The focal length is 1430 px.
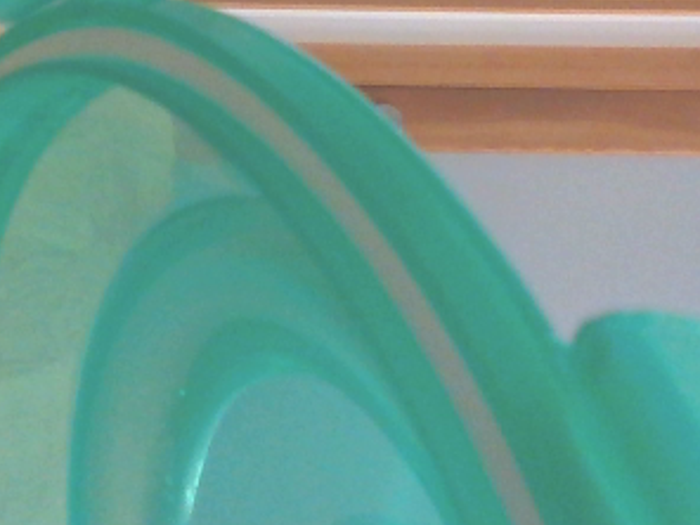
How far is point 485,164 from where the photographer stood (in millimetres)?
3098

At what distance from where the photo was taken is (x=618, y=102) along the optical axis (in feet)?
10.14

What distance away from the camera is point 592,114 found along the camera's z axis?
10.111ft

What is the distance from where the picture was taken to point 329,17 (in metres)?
2.78

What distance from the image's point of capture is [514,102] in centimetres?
307.4

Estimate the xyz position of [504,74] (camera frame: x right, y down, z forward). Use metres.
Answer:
(0.325, -0.395, 3.003)

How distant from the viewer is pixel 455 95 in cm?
305.9

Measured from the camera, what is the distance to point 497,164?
3101 mm

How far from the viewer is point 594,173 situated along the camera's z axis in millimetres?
3135

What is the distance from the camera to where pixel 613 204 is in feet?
10.37
